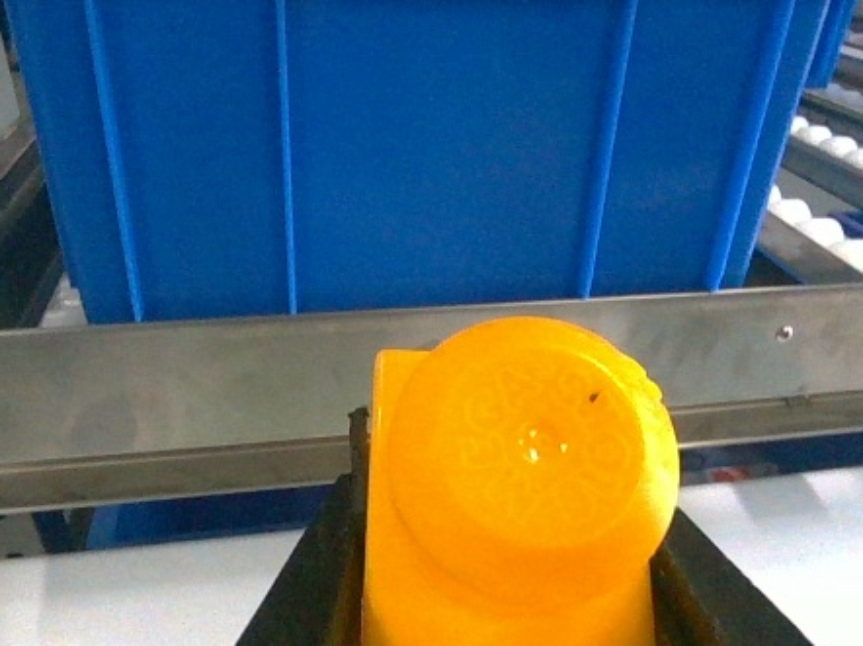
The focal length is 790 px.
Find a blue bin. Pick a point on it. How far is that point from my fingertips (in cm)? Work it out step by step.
Where the fingertips would meet: at (481, 502), depth ≈ 10.0 cm
Blue bin: at (418, 116), depth ≈ 31.7 cm
Ahead = object depth - fingertip depth = 31.7 - 10.0 = 21.7 cm
Right of the fingertips ≈ -0.7 cm
Down from the fingertips ≈ -10.7 cm
Total distance = √(ahead² + right² + down²) = √(21.7² + (-0.7)² + (-10.7)²) = 24.2 cm
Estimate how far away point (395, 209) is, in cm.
33.5
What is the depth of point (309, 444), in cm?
39.1
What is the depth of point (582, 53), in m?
0.314
